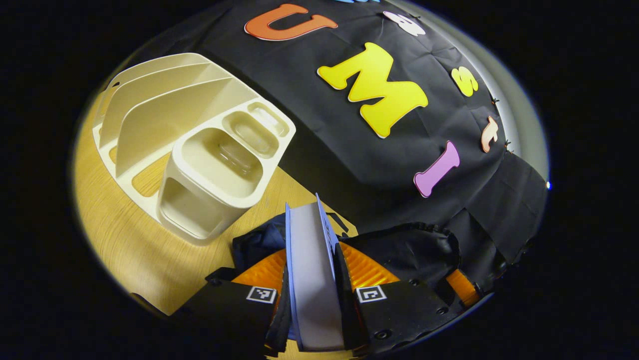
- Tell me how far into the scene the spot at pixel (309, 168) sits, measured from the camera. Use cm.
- 53.9 cm.
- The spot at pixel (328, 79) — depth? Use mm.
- 390 mm.
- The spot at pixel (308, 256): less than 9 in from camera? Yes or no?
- Yes.
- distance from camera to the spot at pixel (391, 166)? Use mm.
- 527 mm.
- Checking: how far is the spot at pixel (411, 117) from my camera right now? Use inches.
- 18.2 in.
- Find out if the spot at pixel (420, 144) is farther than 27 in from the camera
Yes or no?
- No.
